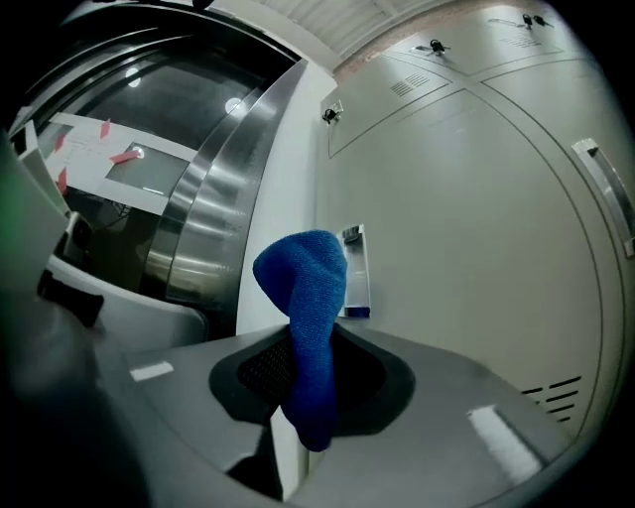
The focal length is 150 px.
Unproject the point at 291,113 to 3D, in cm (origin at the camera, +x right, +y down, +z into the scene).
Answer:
(-7.8, -39.6, 33.5)

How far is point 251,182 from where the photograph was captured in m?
0.197

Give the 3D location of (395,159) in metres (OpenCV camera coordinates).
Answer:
(0.097, -0.116, 0.159)

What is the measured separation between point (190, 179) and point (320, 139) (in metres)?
0.356

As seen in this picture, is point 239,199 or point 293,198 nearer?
point 239,199

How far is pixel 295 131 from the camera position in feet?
1.074

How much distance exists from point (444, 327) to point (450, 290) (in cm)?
3.0

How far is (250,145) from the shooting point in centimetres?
20.9

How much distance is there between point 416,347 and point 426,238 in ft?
0.316

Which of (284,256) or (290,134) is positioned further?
(290,134)

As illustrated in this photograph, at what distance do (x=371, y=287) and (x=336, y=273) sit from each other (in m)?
0.068

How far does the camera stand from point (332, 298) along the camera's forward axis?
0.296 ft

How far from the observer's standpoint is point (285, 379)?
0.075 metres

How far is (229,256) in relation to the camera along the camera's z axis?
0.157 m

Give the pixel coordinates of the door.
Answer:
(477,228)

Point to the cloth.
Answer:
(310, 298)

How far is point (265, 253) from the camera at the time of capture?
10.8cm

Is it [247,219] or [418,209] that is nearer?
[418,209]

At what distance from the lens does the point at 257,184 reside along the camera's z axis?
20.4 cm
